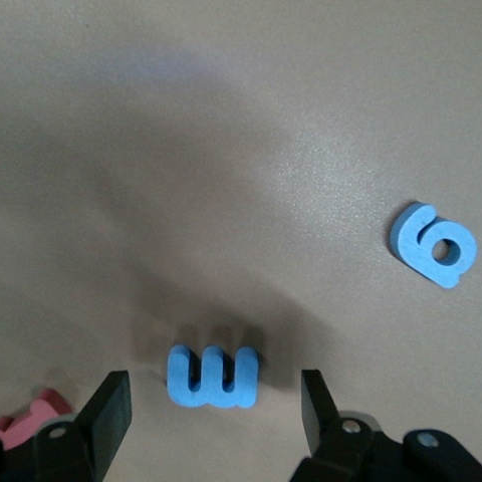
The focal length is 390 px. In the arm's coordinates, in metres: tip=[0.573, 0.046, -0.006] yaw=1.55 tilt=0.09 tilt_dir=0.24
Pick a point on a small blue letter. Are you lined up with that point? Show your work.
Small blue letter: pixel (418, 228)
Where the gripper would land: (215, 384)
Error right in the picture: about 0.079 m
Error up in the picture: about 0.067 m
Picture right, in the arm's axes = (cos(yaw), sin(yaw)) = (cos(1.55), sin(1.55)) = (0.021, 1.000)
Picture up, in the arm's axes = (-sin(yaw), cos(yaw)) = (-1.000, 0.021)
Move = error right * picture right + error up * picture up = 0.079 * (0.021, 1.000) + 0.067 * (-1.000, 0.021) = (-0.065, 0.080) m
Goal = tip + move = (0.573, 0.046) + (-0.065, 0.080) = (0.508, 0.126) m
Length of the move = sqrt((-0.065)^2 + 0.080^2) = 0.103 m
Lined up (within 0.02 m)? 0.103 >= 0.02, so no
